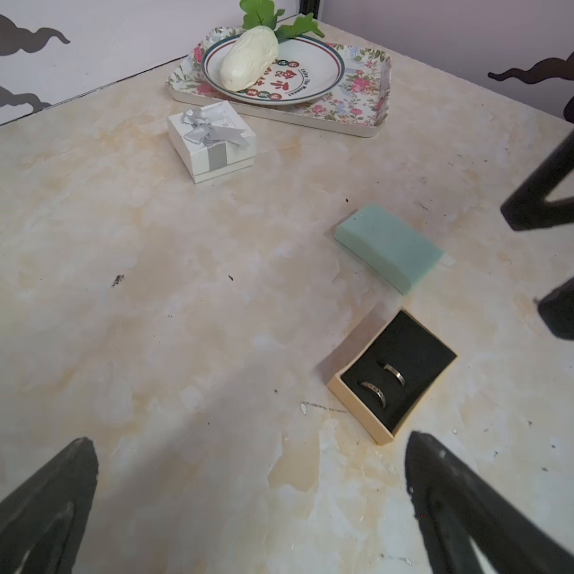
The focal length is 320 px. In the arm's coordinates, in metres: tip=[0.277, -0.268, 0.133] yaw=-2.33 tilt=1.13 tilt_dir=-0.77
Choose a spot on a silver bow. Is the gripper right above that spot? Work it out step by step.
Silver bow: pixel (207, 134)
Spot straight below the gripper: (245, 498)
Error right in the image ≈ -0.039 m
Error up in the image ≈ 0.290 m
Image right, in the arm's axes = (cos(yaw), sin(yaw)) = (cos(-2.33), sin(-2.33)) = (-0.688, -0.725)
Image up, in the arm's axes = (-sin(yaw), cos(yaw)) = (0.725, -0.688)
Move = error right × image right + error up × image up = -0.039 × (-0.688, -0.725) + 0.290 × (0.725, -0.688) = (0.237, -0.171) m
Target = tip + move = (0.277, -0.268) + (0.237, -0.171) = (0.514, -0.439) m
Distance to move = √(0.237² + (-0.171)²) = 0.292 m
Lined up (within 0.02 m)? 0.292 ≥ 0.02, so no
